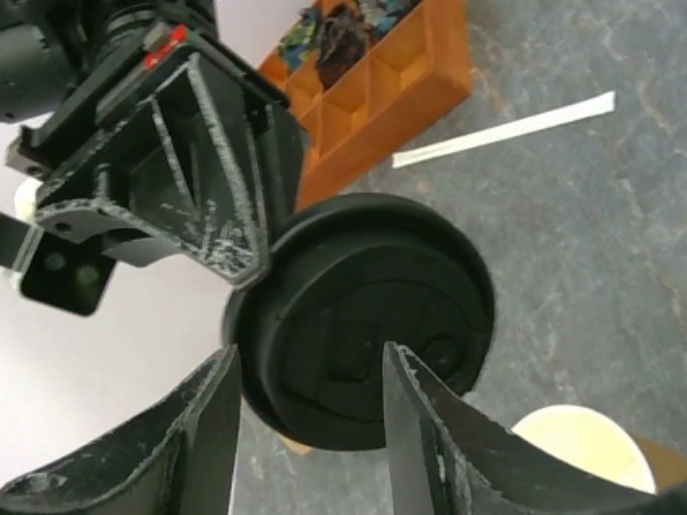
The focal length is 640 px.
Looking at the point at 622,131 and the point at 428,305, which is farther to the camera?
the point at 622,131

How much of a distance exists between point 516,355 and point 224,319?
30.8 centimetres

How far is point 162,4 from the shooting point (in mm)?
265

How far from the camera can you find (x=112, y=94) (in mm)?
229

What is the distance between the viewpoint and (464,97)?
1.916 feet

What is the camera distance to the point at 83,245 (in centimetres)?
29.6

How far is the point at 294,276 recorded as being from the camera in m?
0.19

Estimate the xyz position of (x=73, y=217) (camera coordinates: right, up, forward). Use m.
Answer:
(-0.104, 0.015, 0.242)

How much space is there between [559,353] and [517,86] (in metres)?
0.23

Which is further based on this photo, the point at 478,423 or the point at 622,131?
the point at 622,131

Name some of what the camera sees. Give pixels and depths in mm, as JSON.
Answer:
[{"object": "lid", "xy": [358, 319], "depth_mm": 191}]

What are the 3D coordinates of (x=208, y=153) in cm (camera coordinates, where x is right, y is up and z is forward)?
(-4.6, 3.5, 21.4)

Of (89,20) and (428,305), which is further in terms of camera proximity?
(89,20)

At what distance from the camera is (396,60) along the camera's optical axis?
2.158ft

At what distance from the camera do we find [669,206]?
15.51 inches

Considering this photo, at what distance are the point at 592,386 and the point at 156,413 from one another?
358mm

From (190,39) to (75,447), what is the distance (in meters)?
0.58

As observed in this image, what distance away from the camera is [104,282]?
0.31 m
